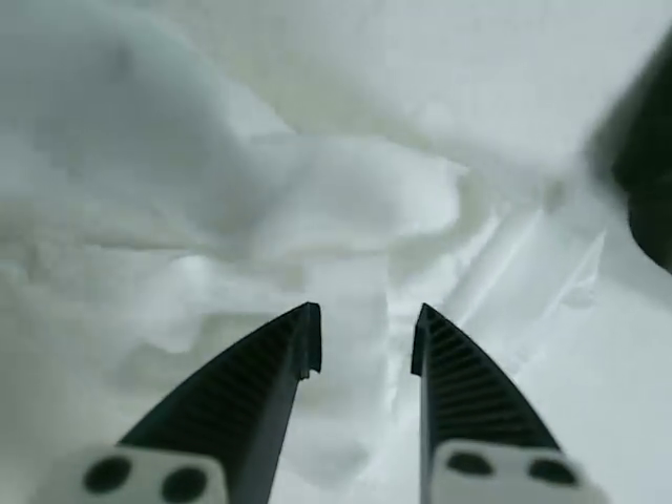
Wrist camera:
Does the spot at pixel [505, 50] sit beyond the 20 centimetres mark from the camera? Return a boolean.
false
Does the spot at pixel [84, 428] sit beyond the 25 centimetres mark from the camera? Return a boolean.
false
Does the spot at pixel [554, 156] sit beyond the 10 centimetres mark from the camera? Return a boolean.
true
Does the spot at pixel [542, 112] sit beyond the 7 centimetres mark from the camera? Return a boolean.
true
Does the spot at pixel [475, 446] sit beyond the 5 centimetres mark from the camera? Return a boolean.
true
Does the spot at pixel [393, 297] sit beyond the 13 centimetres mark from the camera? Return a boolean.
true
